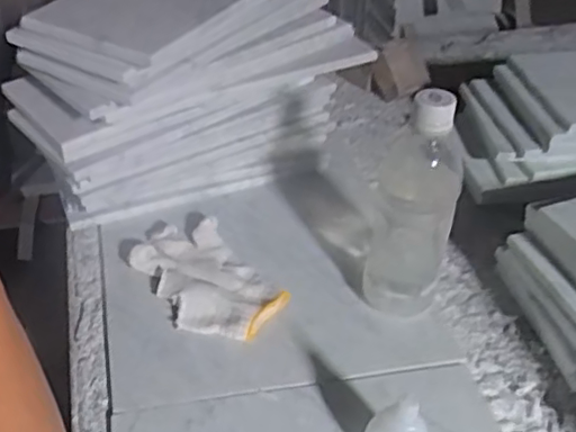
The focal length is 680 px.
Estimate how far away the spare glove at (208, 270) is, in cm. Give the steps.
Endpoints: (150, 228), (256, 334)
True size ≈ 14.5 cm
Size in the image = √((256 - 150)² + (334 - 228)²) = 150 px
Depth = focal length × true size / size in the image = 680 × 14.5 / 150 = 65.7 cm
